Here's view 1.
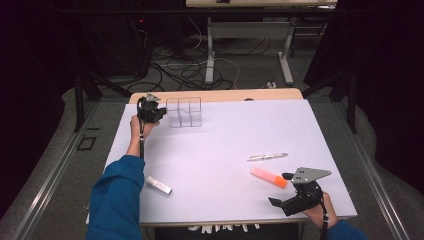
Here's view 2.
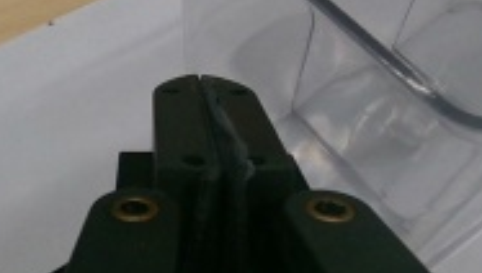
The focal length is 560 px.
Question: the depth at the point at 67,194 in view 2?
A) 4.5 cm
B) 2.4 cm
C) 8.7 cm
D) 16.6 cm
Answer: D

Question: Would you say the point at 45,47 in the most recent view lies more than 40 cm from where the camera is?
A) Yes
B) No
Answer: B

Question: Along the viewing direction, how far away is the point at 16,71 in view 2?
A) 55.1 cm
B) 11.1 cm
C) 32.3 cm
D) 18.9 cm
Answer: D

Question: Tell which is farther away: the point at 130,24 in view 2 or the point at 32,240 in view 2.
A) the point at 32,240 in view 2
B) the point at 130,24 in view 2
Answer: B

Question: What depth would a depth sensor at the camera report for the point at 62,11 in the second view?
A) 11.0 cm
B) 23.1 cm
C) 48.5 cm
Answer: B

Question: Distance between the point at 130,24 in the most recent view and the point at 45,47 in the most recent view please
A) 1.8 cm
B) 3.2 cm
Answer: B

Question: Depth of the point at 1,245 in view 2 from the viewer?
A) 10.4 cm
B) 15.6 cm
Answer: B

